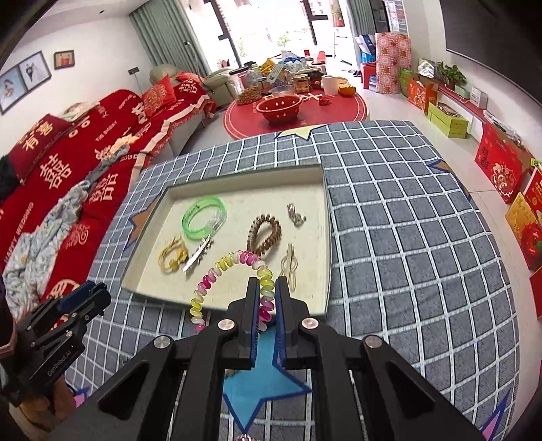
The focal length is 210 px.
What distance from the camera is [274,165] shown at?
0.364 meters

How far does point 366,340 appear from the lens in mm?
66

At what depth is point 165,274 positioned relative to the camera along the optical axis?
0.280 metres

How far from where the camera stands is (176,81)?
73.98 inches

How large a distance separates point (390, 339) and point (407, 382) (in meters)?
0.150

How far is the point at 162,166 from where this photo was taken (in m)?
0.511

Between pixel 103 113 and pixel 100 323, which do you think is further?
pixel 103 113

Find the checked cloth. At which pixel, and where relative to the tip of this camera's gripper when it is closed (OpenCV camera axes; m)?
(406, 220), offset (0.184, -0.051, 0.099)

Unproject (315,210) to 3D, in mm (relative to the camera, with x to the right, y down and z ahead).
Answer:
(68, -29, 277)

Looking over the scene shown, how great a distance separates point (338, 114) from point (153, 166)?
2.210 feet

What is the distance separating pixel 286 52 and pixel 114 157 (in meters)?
1.311

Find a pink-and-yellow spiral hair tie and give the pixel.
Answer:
(233, 281)

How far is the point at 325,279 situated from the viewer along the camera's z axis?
217mm

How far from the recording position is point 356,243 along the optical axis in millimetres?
231

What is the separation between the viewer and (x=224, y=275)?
0.830 ft

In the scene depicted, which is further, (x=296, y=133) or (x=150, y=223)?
(x=296, y=133)

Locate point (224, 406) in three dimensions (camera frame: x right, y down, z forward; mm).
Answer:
(-43, 183, 158)

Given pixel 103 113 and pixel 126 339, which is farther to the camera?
pixel 103 113

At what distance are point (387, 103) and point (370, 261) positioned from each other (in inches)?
85.11
